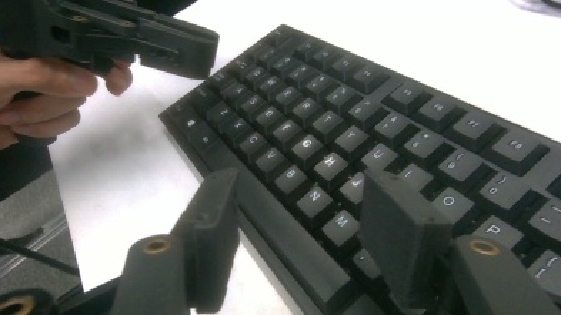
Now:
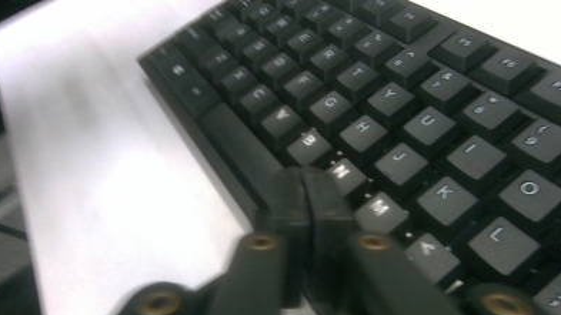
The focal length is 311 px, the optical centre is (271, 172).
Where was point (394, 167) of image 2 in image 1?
[353, 191]
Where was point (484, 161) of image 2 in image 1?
[418, 182]
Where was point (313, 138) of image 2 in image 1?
[293, 172]
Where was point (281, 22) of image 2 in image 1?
[271, 81]
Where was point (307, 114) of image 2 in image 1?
[290, 154]
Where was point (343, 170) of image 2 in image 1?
[316, 195]
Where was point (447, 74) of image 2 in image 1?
[394, 117]
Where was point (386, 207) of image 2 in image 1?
[346, 220]
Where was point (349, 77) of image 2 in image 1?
[321, 123]
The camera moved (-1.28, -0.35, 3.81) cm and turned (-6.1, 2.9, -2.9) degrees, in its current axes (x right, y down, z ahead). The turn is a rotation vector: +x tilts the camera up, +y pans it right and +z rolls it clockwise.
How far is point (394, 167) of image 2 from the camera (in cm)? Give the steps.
In image 1: (353, 191)
Lens distortion: small
Without the rotation = (353, 191) rotated by (6.1, -2.9, 2.9) degrees = (336, 162)
Disparity in x = 336 - 394 = -58 px
Pixels from centre = 336 - 271 = 65 px
Depth = (focal length · move right - pixels from centre · move ahead) / disparity = (311 · (-1.28) - 65 · 3.81) / (-58) = (-398.08 - 247.65) / (-58) = -645.73 / (-58) = 11.1 cm
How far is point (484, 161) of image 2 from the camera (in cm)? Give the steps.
In image 1: (418, 182)
Lens distortion: small
Without the rotation = (418, 182) rotated by (6.1, -2.9, 2.9) degrees = (399, 156)
Disparity in x = 399 - 484 = -85 px
Pixels from centre = 399 - 271 = 128 px
Depth = (focal length · move right - pixels from centre · move ahead) / disparity = (311 · (-1.28) - 128 · 3.81) / (-85) = (-398.08 - 487.68) / (-85) = -885.76 / (-85) = 10.4 cm
